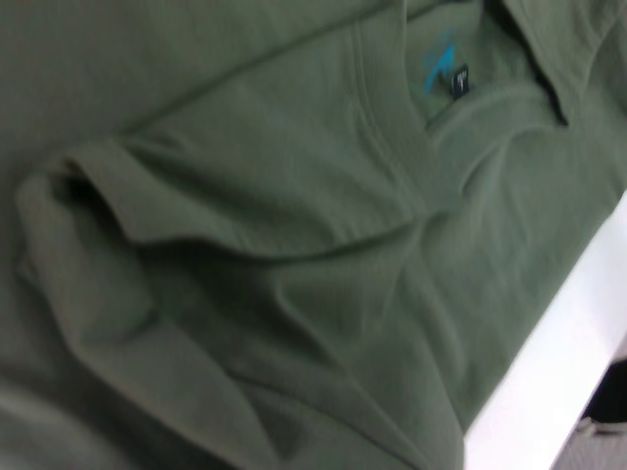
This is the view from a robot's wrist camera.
> How far does the spot at pixel column 320, row 111 lie from the point of view of this shot? I need it in cm.
25.5 centimeters
> Tell me the distance from the camera to the spot at pixel column 186, row 30. I need it in cm.
21.7 centimeters
> Please give distance of the spot at pixel column 596, row 351 from the spot at pixel column 55, row 202. I need it in cm.
32.6 centimeters
> Which one is more in the foreground, the spot at pixel column 41, row 455 or the spot at pixel column 459, row 60?
the spot at pixel column 41, row 455
> distance from camera to the spot at pixel column 127, row 343? I need it in cm.
18.3 centimeters
> Which lies at the greater depth: the spot at pixel column 596, row 351 or the spot at pixel column 55, row 202?
the spot at pixel column 596, row 351
> How far would I have to move to get from the spot at pixel column 459, row 60 to the spot at pixel column 127, row 343 in a straight line? I need it in cm.
24.0 centimeters
